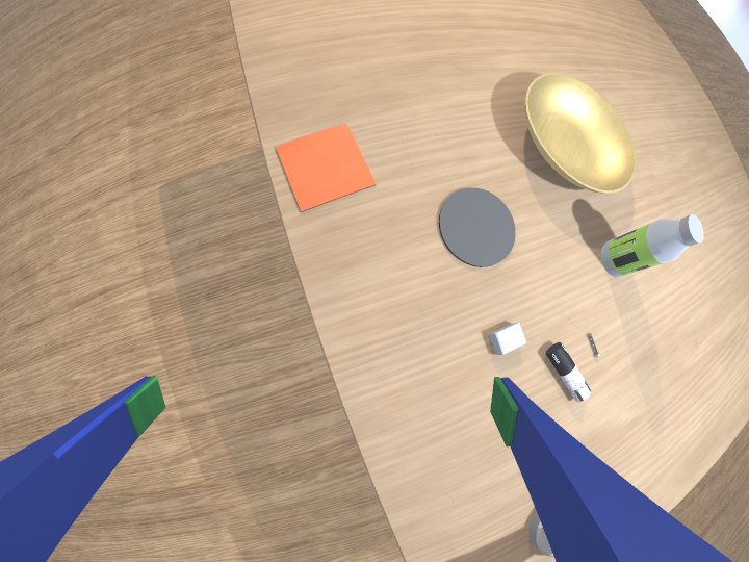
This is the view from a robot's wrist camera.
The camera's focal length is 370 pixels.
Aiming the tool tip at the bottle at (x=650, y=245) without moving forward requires 30.5 centimeters to the right and 2.1 centimeters up.
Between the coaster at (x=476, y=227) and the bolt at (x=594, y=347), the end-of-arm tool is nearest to the coaster.
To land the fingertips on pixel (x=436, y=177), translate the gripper 7.9 centimeters to the right, 7.6 centimeters up and 30.8 centimeters forward.
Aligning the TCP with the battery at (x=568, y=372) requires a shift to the right.
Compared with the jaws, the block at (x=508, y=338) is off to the right.
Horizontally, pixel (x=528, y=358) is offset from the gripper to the right.
